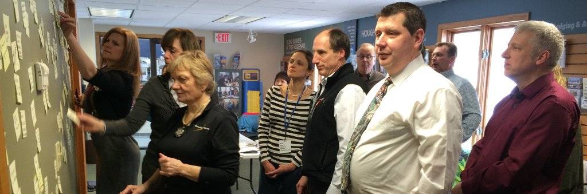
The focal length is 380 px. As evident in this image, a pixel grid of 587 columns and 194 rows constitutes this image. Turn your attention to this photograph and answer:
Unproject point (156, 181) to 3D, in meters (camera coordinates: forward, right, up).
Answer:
(1.69, -0.61, -0.37)

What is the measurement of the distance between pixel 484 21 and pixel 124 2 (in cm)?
468

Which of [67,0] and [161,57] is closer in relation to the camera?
[67,0]

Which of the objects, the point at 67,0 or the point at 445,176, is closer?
the point at 445,176

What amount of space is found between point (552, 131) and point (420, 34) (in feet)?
1.93

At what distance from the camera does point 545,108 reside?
1.40 metres

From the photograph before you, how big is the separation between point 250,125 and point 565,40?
14.3 ft

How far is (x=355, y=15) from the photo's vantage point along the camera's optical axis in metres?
6.40

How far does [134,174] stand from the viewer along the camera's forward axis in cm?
212

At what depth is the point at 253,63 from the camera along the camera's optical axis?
970 centimetres

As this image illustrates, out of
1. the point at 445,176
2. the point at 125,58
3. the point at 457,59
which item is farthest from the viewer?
the point at 457,59

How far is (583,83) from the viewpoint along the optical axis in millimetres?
3379

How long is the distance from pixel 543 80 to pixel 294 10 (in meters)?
4.62

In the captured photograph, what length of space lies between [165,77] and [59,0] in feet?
2.28

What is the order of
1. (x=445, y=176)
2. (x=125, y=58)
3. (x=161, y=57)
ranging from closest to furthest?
1. (x=445, y=176)
2. (x=125, y=58)
3. (x=161, y=57)

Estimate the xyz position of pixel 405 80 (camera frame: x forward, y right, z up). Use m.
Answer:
(1.36, 0.40, 0.06)

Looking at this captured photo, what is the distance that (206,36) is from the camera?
9172 mm

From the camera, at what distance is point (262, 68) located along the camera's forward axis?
385 inches

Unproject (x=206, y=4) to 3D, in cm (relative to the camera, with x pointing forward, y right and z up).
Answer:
(548, -124, 132)

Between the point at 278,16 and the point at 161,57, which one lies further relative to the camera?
the point at 161,57

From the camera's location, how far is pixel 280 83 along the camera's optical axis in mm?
5609

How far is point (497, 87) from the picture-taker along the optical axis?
448 centimetres

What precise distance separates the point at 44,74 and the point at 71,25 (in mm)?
678
